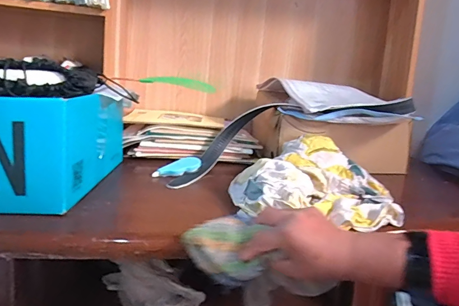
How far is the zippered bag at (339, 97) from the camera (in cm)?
84.9
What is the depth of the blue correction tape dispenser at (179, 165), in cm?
70.7
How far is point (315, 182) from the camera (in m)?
0.548
